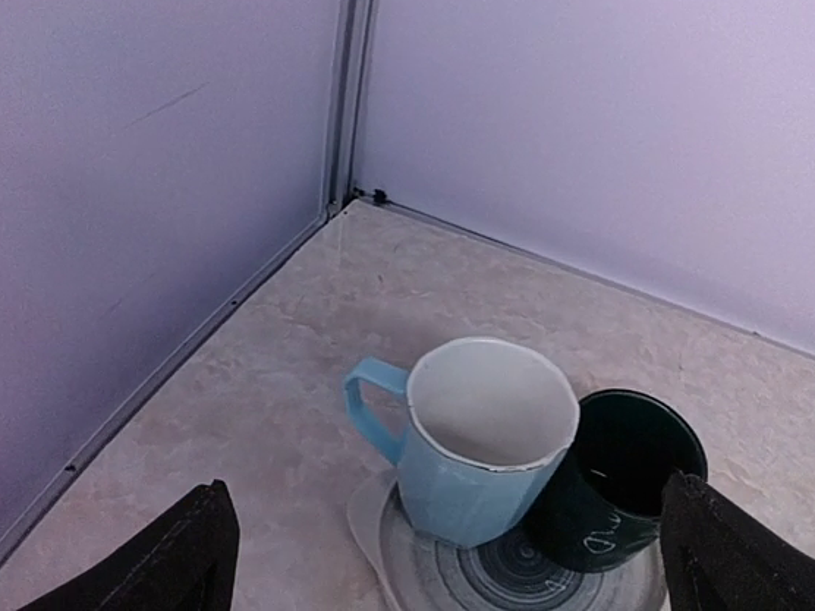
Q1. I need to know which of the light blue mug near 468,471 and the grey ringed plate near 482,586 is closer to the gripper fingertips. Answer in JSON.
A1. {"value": "light blue mug"}

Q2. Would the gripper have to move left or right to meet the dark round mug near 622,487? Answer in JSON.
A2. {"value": "right"}

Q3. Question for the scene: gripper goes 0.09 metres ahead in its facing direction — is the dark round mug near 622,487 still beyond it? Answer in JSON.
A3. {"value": true}

